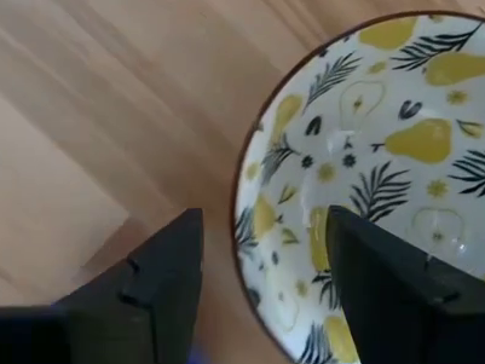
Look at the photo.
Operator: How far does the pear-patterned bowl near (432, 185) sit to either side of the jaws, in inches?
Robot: right by 2.6 in
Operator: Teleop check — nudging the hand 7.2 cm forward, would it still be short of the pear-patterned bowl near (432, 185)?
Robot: no
